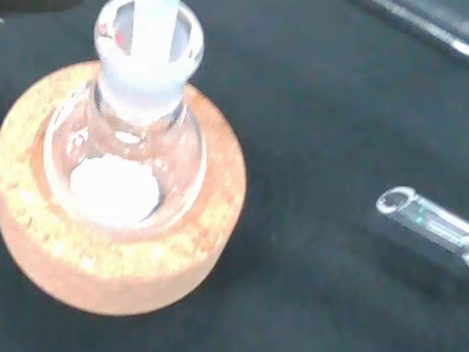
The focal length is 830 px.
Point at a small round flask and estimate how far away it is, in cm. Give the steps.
Location: (123, 144)
Edge pixels: (72, 93), (203, 140)
Apparent size = sqrt((203 - 72)**2 + (140 - 93)**2) = 139 px
Real size ~ 4.2 cm
Distance = focal length * real size / apparent size = 830 * 4.2 / 139 = 25.1 cm
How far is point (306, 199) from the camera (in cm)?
30.6
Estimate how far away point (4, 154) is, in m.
0.25
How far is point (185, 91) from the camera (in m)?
0.28
